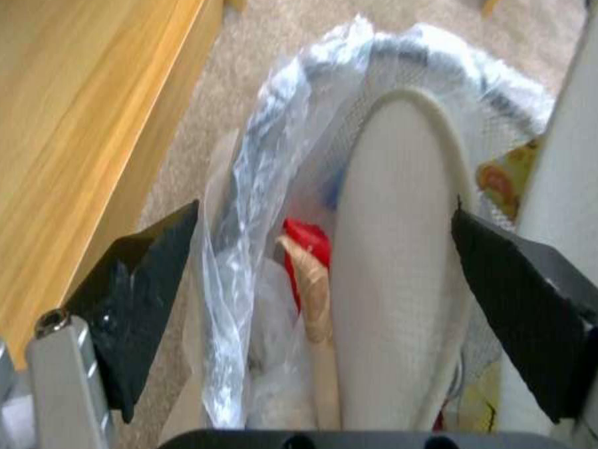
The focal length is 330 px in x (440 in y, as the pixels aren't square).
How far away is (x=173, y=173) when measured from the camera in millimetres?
395

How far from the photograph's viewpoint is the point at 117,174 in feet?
0.91

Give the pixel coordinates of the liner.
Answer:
(247, 246)

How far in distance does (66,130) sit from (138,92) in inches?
2.65

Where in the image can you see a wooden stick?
[318, 312]

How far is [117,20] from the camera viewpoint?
330 millimetres

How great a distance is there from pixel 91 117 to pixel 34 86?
1.97 inches

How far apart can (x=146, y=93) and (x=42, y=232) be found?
0.430 feet

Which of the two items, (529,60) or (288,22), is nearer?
(288,22)

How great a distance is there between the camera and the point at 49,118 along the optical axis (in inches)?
10.82

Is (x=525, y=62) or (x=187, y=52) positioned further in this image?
(x=525, y=62)

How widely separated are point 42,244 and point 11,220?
2.6cm

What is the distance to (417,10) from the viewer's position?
0.80 meters

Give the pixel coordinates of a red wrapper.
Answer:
(310, 242)

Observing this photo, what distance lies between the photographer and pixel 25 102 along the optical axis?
0.27m

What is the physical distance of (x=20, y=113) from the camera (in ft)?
0.88

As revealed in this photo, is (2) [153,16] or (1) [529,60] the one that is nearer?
(2) [153,16]

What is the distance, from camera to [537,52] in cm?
88.8

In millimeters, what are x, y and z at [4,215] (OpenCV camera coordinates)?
(-221, -5, 241)

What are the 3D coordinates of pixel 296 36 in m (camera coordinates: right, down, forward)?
(-0.005, -0.266, 0.612)
